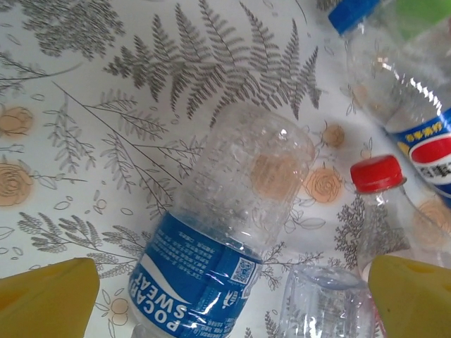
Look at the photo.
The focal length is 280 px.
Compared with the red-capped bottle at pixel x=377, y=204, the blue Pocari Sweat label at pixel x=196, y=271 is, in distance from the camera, closer.
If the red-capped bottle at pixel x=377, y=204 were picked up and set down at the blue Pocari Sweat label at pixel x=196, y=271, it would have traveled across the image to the left.
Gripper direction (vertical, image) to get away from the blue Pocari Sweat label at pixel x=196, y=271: up.
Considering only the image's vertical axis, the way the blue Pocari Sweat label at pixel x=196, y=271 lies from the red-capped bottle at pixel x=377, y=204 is down.
